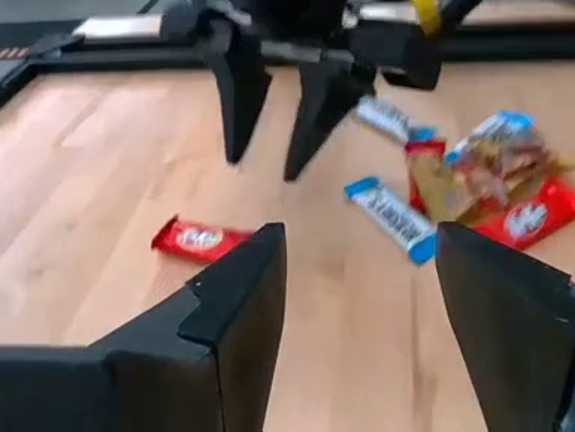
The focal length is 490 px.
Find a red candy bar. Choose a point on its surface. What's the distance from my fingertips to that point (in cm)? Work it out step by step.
Where the fingertips would meet: at (360, 252), depth ≈ 11.0 cm
Red candy bar: at (553, 208), depth ≈ 36.1 cm
Forward = object depth - fingertip depth = 36.1 - 11.0 = 25.1 cm
Right of the fingertips ≈ 16.8 cm
Down from the fingertips ≈ 1.2 cm
Straight-line distance = √(forward² + right² + down²) = √(25.1² + 16.8² + 1.2²) = 30.2 cm
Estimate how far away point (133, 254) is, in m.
0.382
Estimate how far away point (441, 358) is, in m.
0.291
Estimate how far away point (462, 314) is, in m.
0.092
